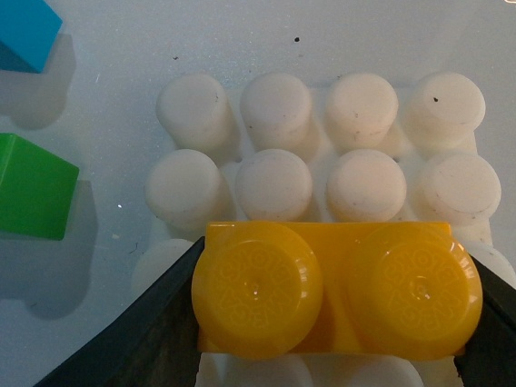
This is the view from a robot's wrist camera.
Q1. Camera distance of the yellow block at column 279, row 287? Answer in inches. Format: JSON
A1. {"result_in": 2.8}

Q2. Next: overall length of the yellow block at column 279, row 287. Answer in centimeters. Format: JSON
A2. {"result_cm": 5.7}

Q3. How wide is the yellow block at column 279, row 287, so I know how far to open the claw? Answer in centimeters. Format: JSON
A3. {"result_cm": 2.9}

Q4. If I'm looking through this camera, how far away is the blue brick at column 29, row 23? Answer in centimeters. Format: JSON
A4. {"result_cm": 15.8}

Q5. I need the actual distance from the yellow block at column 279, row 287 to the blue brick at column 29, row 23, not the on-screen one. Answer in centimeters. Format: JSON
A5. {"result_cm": 16.7}

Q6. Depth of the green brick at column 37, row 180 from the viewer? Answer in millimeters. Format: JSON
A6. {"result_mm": 126}

